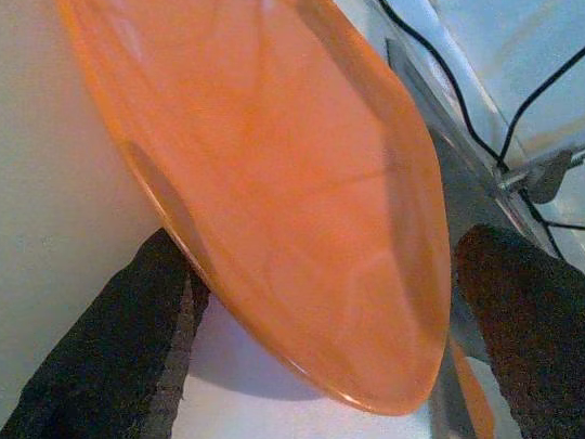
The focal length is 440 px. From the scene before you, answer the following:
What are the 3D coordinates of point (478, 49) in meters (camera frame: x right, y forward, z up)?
(0.200, 0.464, 0.182)

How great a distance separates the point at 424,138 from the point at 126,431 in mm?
205

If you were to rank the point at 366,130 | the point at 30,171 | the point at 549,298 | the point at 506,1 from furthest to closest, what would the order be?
the point at 506,1
the point at 366,130
the point at 30,171
the point at 549,298

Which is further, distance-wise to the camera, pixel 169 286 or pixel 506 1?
pixel 506 1

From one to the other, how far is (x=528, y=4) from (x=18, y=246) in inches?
19.32

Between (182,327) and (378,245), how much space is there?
4.25 inches

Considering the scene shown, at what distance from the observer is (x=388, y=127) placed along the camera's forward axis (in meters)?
0.223

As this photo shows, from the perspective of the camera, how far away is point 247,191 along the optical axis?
127 millimetres

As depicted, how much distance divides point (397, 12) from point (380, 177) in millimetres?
299

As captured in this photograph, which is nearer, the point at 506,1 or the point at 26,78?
the point at 26,78

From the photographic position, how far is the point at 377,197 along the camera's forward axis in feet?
0.623

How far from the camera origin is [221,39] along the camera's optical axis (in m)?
0.158

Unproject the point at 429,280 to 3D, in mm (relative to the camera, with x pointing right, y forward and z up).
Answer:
(55, 173, -24)

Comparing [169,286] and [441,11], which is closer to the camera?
[169,286]

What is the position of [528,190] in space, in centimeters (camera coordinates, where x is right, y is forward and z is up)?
(27.6, 50.7, 3.4)

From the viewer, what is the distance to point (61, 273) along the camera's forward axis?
0.287 feet

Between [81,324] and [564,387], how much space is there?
0.241 feet

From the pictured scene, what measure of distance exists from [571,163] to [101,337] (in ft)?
1.825

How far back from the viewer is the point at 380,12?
0.394 metres

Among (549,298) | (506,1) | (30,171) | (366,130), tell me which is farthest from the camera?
(506,1)

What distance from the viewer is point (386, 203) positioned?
19.1 cm

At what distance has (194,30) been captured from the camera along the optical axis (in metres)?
0.147

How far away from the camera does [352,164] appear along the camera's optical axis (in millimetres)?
192
